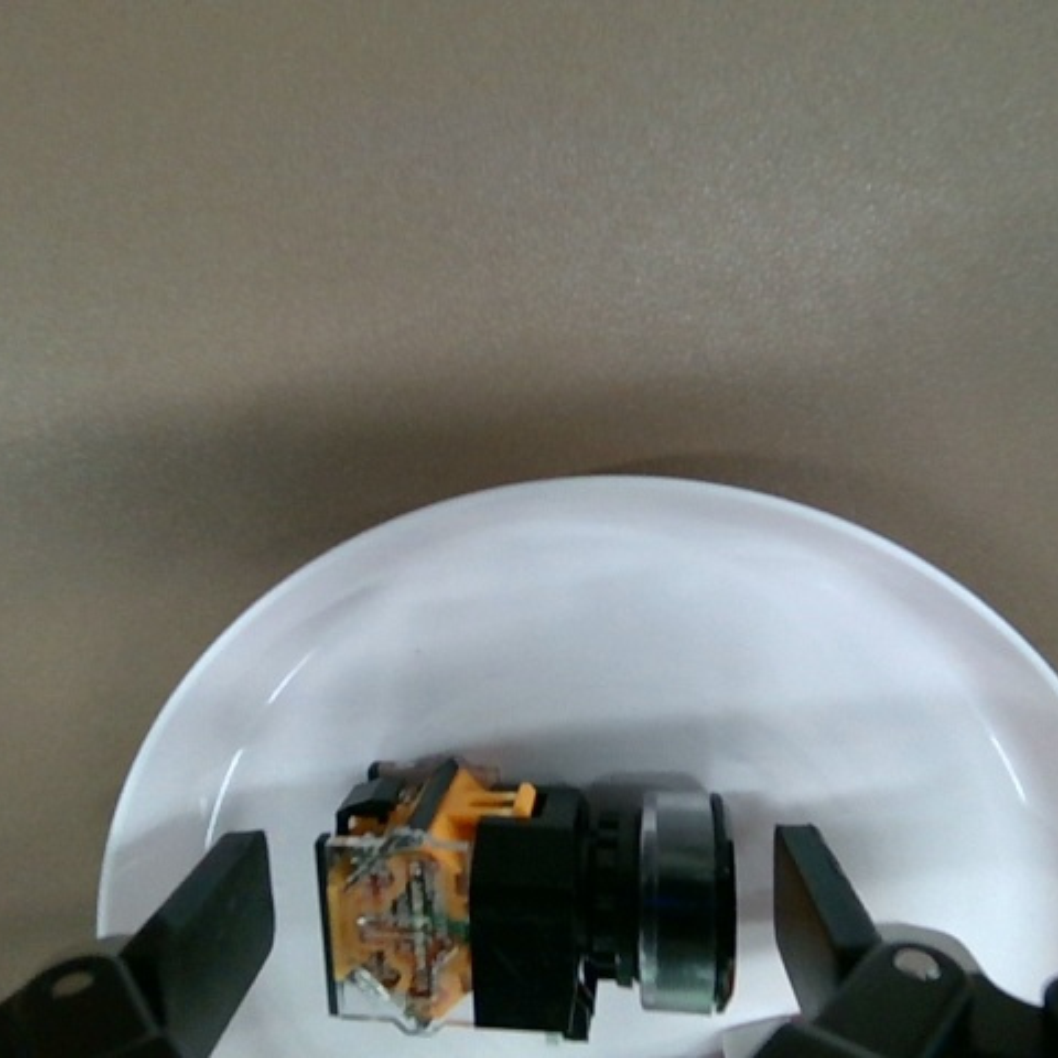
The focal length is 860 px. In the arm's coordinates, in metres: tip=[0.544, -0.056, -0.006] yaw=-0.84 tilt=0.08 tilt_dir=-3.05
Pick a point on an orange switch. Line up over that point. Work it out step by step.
Orange switch: at (497, 895)
Where the gripper would land: (521, 842)
Error right in the image: about -0.001 m
Error up in the image: about 0.008 m, after correcting for the viewing angle (in raw pixels, the point is below the landing spot)
Image right, in the arm's axes = (cos(yaw), sin(yaw)) = (cos(-0.84), sin(-0.84)) = (0.667, -0.745)
Image up, in the arm's axes = (-sin(yaw), cos(yaw)) = (0.745, 0.667)
Move = error right * image right + error up * image up = -0.001 * (0.667, -0.745) + 0.008 * (0.745, 0.667) = (0.005, 0.006) m
Goal = tip + move = (0.544, -0.056) + (0.005, 0.006) = (0.549, -0.050) m
Distance to move = sqrt(0.005^2 + 0.006^2) = 0.008 m
Lined up before the move (within 0.02 m)? 0.008 < 0.02, so yes
